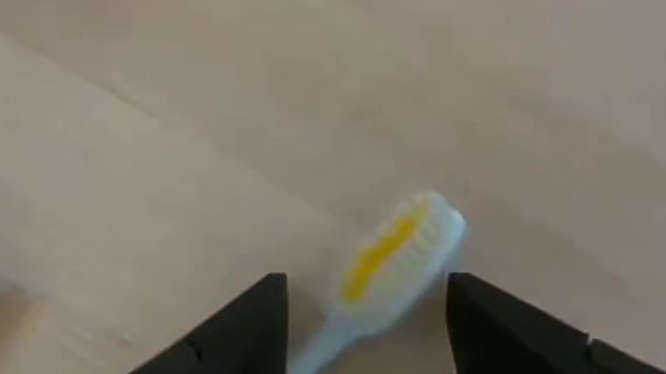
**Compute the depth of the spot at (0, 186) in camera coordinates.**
I'd estimate 12.1 centimeters.

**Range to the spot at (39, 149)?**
The spot at (39, 149) sits about 12.3 centimeters away.

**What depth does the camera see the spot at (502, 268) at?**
It's about 11.7 centimeters away.

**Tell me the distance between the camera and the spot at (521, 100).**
I'd say 12.7 centimeters.

